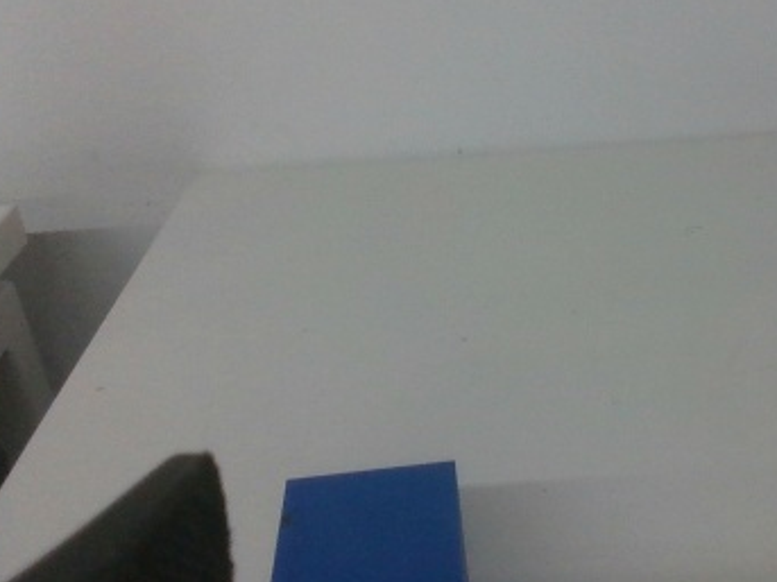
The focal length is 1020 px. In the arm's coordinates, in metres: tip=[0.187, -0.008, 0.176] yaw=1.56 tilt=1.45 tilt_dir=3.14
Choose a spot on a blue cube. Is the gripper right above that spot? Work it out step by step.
Blue cube: at (370, 560)
Going straight down, the gripper lands: below the image
Gap right in the image ≈ -0.047 m
Gap up in the image ≈ 0.117 m
Image right, in the arm's axes = (cos(yaw), sin(yaw)) = (cos(1.56), sin(1.56)) = (0.011, 1.000)
Image up, in the arm's axes = (-sin(yaw), cos(yaw)) = (-1.000, 0.011)
Move = gap right × image right + gap up × image up = -0.047 × (0.011, 1.000) + 0.117 × (-1.000, 0.011) = (-0.118, -0.046) m
Goal = tip + move = (0.187, -0.008) + (-0.118, -0.046) = (0.069, -0.054) m
Length of the move = √((-0.118)² + (-0.046)²) = 0.127 m
Lined up (within 0.02 m)? 0.127 ≥ 0.02, so no
